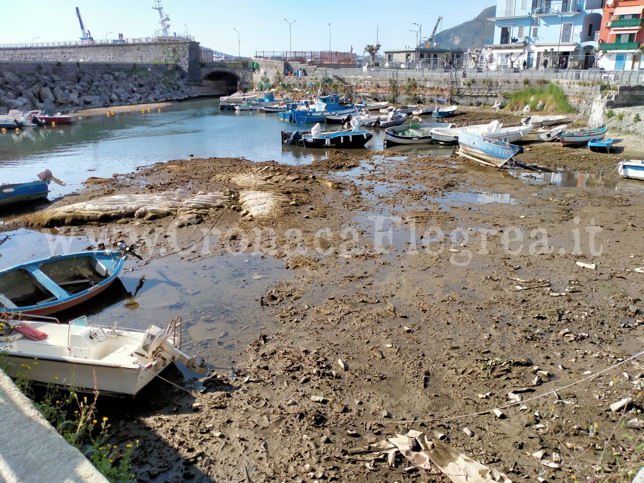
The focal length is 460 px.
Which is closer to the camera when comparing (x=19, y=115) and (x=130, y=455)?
(x=130, y=455)

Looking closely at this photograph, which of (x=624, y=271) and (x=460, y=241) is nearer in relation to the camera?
(x=624, y=271)

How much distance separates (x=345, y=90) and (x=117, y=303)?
159 ft

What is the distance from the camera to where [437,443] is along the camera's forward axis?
570 centimetres

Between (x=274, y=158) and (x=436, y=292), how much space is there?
1850cm

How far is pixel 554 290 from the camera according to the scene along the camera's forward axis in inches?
380

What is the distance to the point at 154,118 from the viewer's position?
48562mm

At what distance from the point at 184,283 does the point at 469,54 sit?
200ft

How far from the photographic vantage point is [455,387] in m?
6.84

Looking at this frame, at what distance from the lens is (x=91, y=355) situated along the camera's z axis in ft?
23.1

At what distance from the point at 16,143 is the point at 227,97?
32317mm

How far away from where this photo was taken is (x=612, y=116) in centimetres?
2548

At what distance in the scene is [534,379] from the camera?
6.85 m

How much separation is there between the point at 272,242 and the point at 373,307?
474cm

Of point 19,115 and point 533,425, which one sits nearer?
point 533,425

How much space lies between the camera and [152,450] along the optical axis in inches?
228

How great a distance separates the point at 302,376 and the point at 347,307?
2.40m

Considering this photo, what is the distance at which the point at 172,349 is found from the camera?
7152 mm

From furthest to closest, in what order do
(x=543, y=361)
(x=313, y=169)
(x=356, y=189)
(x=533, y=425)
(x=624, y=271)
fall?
(x=313, y=169) → (x=356, y=189) → (x=624, y=271) → (x=543, y=361) → (x=533, y=425)

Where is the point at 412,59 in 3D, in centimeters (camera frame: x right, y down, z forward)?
(1253, -2513, 6319)

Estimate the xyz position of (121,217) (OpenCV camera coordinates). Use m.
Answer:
(-6.74, -0.81, 15.39)

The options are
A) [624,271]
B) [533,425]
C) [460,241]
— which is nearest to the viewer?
[533,425]

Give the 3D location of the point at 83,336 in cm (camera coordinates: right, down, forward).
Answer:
(-377, 150, 722)
